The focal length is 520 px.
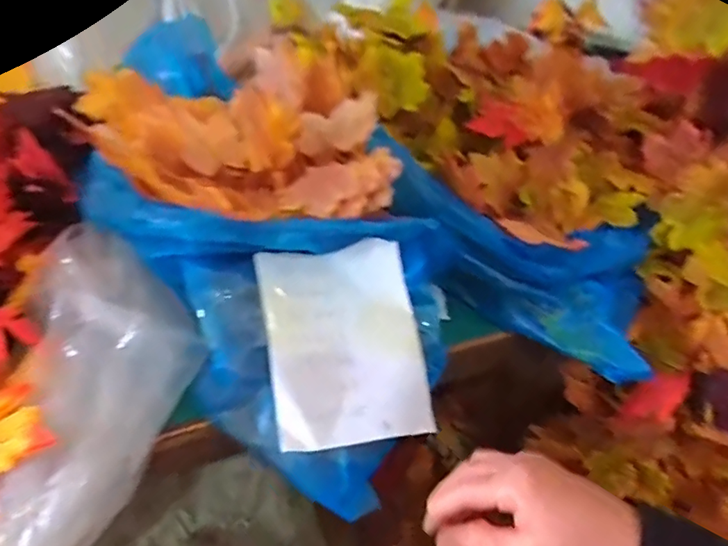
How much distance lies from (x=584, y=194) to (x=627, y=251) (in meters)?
0.090

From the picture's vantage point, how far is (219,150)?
1.782 ft

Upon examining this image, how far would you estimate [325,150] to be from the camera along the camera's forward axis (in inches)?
20.08

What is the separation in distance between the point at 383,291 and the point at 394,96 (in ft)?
1.088

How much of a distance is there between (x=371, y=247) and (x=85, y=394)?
26.5 centimetres

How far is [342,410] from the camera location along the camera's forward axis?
1.373 ft

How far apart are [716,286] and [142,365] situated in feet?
1.827

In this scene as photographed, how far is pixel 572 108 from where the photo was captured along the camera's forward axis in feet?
2.261

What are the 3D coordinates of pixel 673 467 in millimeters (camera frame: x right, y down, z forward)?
(483, 304, 813)

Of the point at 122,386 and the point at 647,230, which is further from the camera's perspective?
the point at 647,230

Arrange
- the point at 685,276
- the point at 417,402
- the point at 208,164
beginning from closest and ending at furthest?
the point at 417,402, the point at 208,164, the point at 685,276

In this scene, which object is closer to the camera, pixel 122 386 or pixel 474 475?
pixel 474 475

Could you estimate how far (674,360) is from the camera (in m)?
0.672

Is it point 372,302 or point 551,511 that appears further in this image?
point 372,302

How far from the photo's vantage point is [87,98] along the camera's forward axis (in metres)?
0.600

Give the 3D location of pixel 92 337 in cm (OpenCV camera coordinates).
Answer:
(-21.4, 5.1, 41.0)

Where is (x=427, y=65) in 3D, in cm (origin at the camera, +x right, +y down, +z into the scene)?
(9.1, -29.6, 74.4)

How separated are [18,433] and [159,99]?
0.407 metres

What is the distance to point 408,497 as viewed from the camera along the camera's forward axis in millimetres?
1127

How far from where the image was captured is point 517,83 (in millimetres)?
667

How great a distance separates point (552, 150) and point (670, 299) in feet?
0.749

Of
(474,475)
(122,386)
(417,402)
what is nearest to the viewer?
(474,475)

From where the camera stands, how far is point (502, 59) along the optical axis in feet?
2.866
